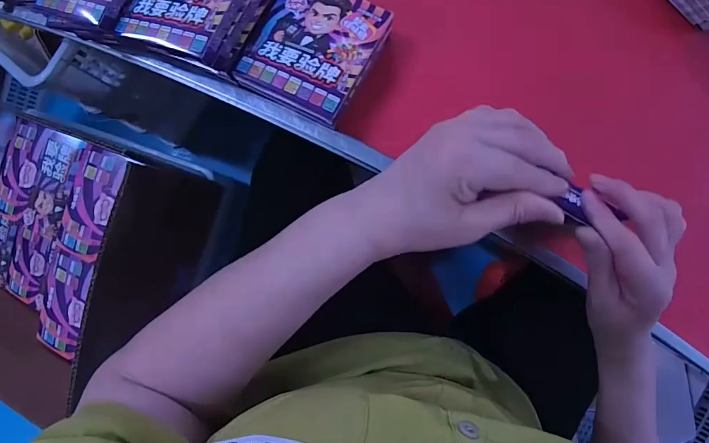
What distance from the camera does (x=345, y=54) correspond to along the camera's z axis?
0.303m

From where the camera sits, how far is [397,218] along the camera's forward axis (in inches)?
9.46

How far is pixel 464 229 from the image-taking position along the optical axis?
9.18 inches

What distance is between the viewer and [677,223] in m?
0.230

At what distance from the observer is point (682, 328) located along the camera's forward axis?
35.2 cm

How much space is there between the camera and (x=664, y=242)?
0.732 ft

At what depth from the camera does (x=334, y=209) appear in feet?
0.883

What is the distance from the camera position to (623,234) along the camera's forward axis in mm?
228
